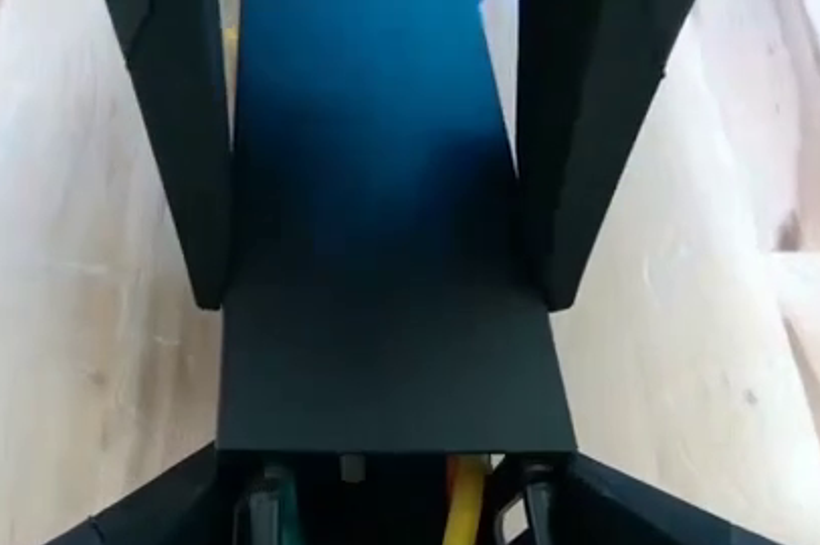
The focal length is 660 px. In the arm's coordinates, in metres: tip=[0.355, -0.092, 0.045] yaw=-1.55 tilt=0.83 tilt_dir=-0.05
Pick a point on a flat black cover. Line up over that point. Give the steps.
Flat black cover: at (386, 360)
Where the gripper would land: (379, 480)
Offset right in the picture ≈ -0.002 m
Offset up in the picture ≈ 0.012 m
Picture right, in the arm's axes = (cos(yaw), sin(yaw)) = (cos(-1.55), sin(-1.55)) = (0.021, -1.000)
Picture up, in the arm's axes = (-sin(yaw), cos(yaw)) = (1.000, 0.021)
Move = offset right × picture right + offset up × picture up = -0.002 × (0.021, -1.000) + 0.012 × (1.000, 0.021) = (0.012, 0.002) m
New position = tip + move = (0.355, -0.092) + (0.012, 0.002) = (0.367, -0.090) m
Length of the move = √(0.012² + 0.002²) = 0.012 m
Lined up before moving (within 0.02 m)? 0.012 < 0.02, so yes
